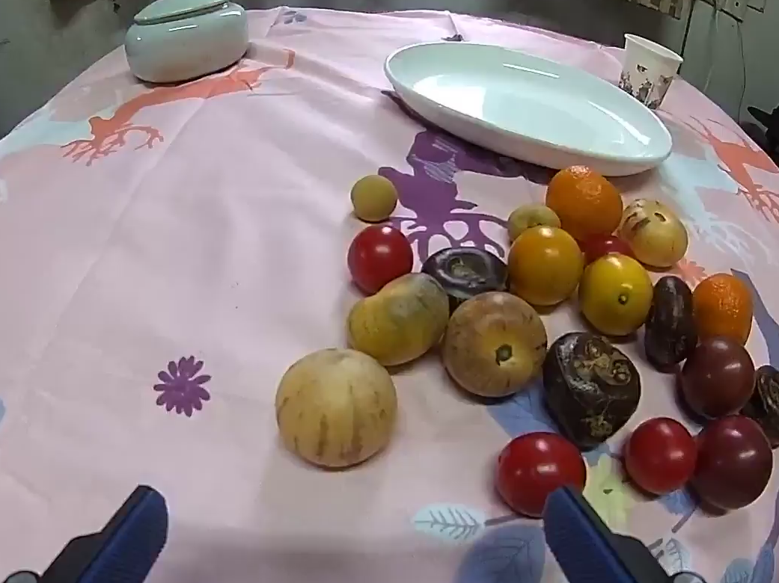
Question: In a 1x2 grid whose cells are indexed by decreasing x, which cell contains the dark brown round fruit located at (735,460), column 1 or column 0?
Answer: column 0

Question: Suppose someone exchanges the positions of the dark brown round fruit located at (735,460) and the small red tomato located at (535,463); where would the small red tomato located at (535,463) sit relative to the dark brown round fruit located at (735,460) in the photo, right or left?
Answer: right

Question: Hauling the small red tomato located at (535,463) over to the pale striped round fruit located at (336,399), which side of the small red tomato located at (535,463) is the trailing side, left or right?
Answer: right

